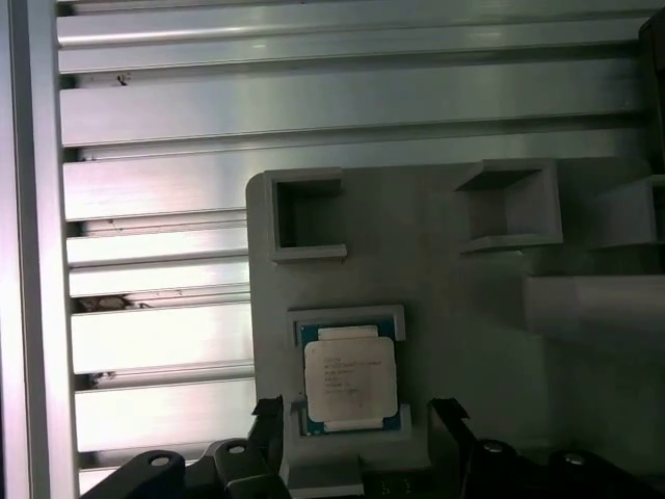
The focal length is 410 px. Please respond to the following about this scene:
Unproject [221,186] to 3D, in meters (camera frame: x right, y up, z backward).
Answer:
(-0.058, 0.036, -0.217)

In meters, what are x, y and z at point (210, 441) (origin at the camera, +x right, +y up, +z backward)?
(-0.063, -0.097, -0.212)

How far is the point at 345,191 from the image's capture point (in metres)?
0.21

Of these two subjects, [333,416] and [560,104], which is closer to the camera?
[333,416]

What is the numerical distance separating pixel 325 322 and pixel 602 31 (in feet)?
0.73

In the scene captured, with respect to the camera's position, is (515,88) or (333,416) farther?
(515,88)

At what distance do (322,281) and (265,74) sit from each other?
0.12 metres

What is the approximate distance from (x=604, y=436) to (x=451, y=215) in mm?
140

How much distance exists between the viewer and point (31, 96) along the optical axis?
21.7 centimetres

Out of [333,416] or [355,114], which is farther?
[355,114]

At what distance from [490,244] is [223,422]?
0.16 meters

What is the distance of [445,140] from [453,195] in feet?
0.10

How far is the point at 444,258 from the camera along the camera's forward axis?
8.36 inches

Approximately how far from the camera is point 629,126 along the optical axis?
22.7 cm

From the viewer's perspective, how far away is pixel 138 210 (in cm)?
21.6

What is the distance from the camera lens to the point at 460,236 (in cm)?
21.3

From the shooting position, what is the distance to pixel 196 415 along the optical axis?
0.21m

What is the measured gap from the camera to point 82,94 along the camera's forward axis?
217mm

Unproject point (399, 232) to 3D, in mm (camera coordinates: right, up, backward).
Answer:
(35, 11, -212)

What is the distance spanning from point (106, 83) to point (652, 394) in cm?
33.5

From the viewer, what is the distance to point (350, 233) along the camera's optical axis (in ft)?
0.69
